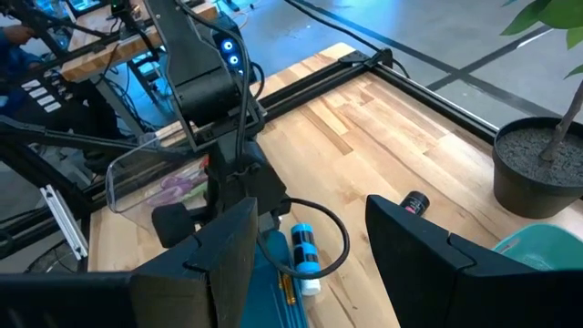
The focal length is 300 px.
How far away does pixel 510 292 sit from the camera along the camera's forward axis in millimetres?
47

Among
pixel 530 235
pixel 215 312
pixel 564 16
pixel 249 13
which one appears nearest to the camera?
pixel 215 312

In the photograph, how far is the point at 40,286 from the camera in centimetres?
3.4

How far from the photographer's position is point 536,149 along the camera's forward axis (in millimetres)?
385

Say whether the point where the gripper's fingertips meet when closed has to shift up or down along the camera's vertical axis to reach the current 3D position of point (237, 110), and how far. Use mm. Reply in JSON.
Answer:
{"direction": "up", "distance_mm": 73}

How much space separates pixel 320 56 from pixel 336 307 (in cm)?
66.3

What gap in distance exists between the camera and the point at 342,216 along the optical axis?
1.584 feet

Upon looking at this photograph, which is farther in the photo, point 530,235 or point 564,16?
point 530,235

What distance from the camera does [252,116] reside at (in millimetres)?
320

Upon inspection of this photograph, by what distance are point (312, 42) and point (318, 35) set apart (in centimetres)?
14.0

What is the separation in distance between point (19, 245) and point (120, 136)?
1.280 m

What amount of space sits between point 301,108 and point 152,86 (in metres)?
2.320

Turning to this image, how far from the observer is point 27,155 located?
1.695ft

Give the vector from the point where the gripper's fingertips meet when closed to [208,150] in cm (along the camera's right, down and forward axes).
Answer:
(-9.9, -3.0, 21.0)

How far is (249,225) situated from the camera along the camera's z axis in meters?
0.088

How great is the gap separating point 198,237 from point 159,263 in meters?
0.013

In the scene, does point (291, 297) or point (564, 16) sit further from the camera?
point (291, 297)

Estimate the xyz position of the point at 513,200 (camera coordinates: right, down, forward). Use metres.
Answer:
(0.301, 0.053, 0.396)

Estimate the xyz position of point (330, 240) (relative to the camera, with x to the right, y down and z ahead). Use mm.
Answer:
(62, 122, 460)

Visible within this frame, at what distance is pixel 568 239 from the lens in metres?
0.338

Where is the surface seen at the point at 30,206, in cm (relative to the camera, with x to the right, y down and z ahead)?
(-181.2, 31.4, 205.2)

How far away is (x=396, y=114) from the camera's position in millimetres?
612

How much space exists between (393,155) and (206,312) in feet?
1.731

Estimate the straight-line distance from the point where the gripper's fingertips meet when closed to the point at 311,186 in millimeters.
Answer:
433

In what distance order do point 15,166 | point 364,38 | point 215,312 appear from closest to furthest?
point 215,312, point 15,166, point 364,38

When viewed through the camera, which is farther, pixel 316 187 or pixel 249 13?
pixel 249 13

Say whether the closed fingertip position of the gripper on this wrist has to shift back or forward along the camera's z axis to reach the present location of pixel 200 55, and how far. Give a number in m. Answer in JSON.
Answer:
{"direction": "forward", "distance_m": 0.202}
